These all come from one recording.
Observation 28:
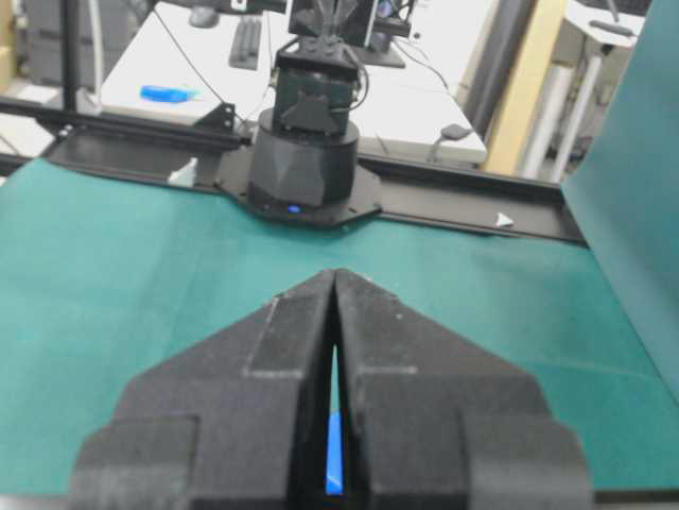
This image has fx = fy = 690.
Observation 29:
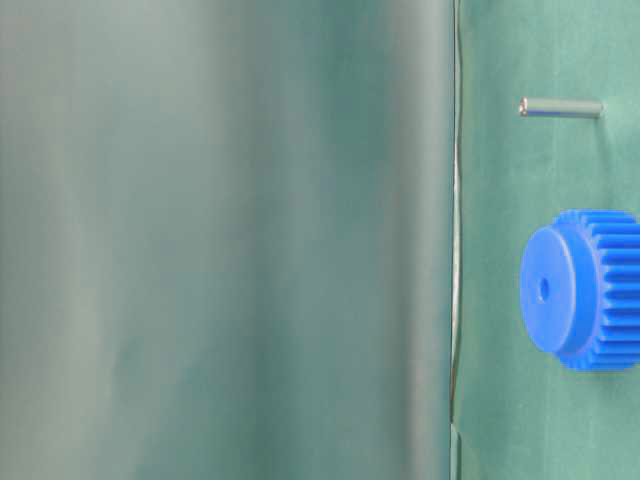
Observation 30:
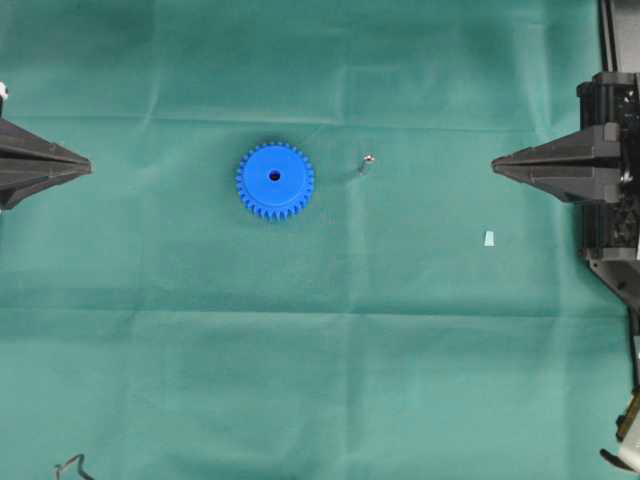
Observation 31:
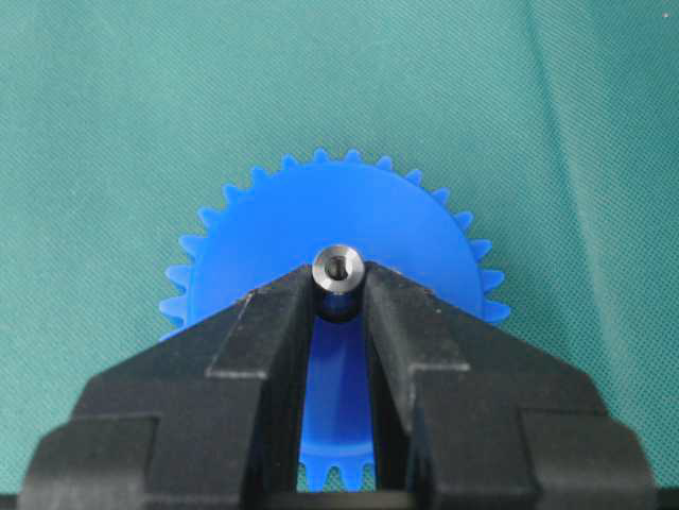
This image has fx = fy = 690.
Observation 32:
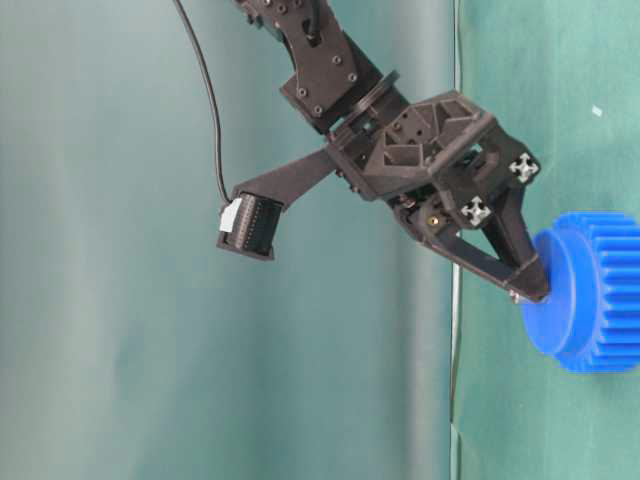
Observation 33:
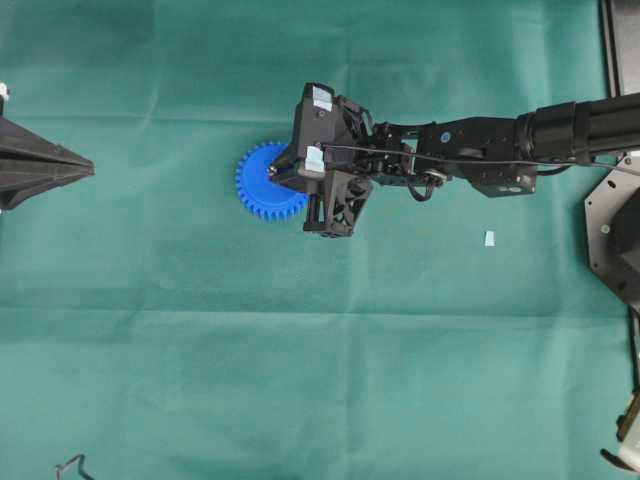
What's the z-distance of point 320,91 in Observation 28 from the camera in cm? From the lens, point 320,91 in Observation 28 is about 68.3 centimetres away.
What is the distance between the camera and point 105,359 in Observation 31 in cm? From the lens, point 105,359 in Observation 31 is about 19.5 centimetres away.
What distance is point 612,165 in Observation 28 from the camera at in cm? Point 612,165 in Observation 28 appears at a camera distance of 76.7 centimetres.
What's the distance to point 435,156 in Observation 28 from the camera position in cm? The distance from the camera to point 435,156 in Observation 28 comes out to 115.0 centimetres.
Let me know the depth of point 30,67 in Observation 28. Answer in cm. Seen from the camera, point 30,67 in Observation 28 lies at a depth of 276.0 centimetres.
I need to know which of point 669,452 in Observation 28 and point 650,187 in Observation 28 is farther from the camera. Between point 669,452 in Observation 28 and point 650,187 in Observation 28, the more distant from the lens is point 650,187 in Observation 28.
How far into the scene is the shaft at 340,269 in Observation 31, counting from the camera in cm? The shaft at 340,269 in Observation 31 lies at roughly 16.1 centimetres from the camera.
